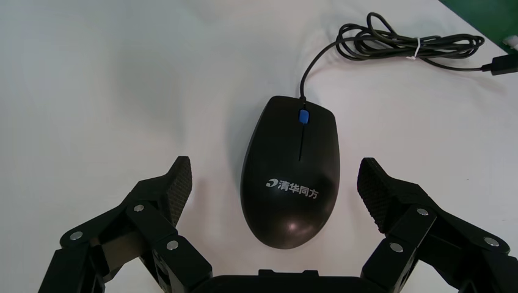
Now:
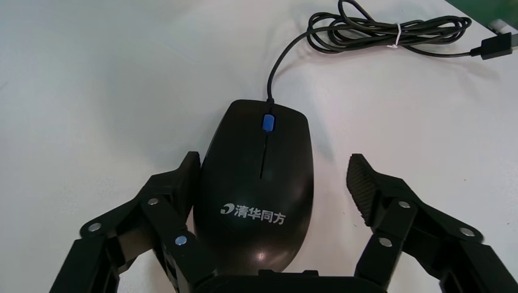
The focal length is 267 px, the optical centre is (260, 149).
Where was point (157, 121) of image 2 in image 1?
[206, 109]
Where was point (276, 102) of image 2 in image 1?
[308, 100]
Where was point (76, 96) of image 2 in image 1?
[138, 83]
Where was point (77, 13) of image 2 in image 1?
[138, 11]
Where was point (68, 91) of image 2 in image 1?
[132, 79]
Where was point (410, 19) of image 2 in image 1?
[428, 34]
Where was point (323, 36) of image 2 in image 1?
[350, 45]
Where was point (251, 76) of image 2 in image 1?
[286, 76]
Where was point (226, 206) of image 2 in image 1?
[271, 181]
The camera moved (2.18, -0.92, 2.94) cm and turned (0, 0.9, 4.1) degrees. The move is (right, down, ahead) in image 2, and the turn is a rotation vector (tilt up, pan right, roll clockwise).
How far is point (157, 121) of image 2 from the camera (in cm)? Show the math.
In image 1: (206, 109)
Lens distortion: small
Corrected for the turn = (206, 109) rotated by (0, -0.9, -4.1) degrees = (199, 113)
Shift in x = 199 - 157 = 42 px
Pixels from centre = 199 - 260 = -61 px
Depth = (focal length × move right - pixels from centre × move ahead) / shift = (267 × 2.18 - (-61) × 2.94) / 42 = (582.06 - (-179.34)) / 42 = 761.4 / 42 = 18.1 cm
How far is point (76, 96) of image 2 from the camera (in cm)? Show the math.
In image 1: (138, 83)
Lens distortion: small
Corrected for the turn = (138, 83) rotated by (0, -0.9, -4.1) degrees = (128, 92)
Shift in x = 128 - 76 = 52 px
Pixels from centre = 128 - 260 = -132 px
Depth = (focal length × move right - pixels from centre × move ahead) / shift = (267 × 2.18 - (-132) × 2.94) / 52 = (582.06 - (-388.08)) / 52 = 970.14 / 52 = 18.7 cm
